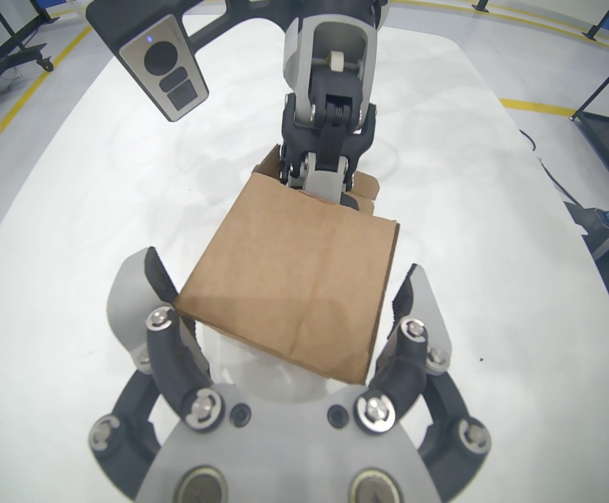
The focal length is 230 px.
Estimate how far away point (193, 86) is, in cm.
13.5
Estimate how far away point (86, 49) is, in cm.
159.1
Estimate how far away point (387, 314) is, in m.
0.173
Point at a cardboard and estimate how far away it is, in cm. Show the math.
Location: (292, 273)
Opposite edges: (221, 224), (384, 291)
Size in the image = sqrt((384 - 221)**2 + (291 - 224)**2) = 176 px
Physical size ~ 8.2 cm
Distance from the camera = focal length * physical size / size in the image = 230 * 8.2 / 176 = 10.7 cm
